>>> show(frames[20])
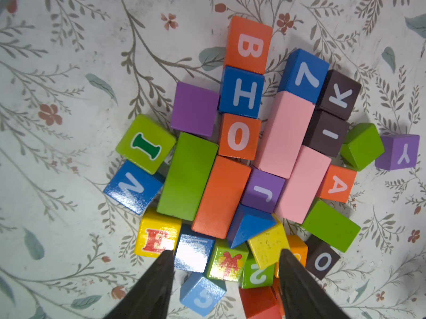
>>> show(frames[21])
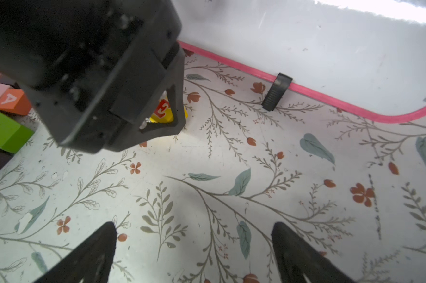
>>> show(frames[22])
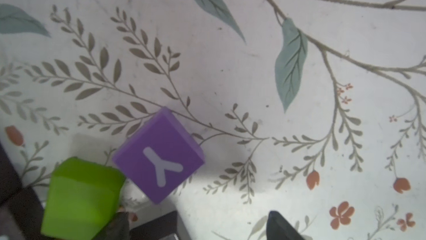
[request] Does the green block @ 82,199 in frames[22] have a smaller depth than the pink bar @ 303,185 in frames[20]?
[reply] yes
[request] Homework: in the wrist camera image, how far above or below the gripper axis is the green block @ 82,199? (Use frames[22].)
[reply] up: 16 mm
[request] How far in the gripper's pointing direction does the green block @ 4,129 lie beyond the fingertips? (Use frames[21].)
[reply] 102 mm
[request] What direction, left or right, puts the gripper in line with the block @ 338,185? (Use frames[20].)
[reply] right
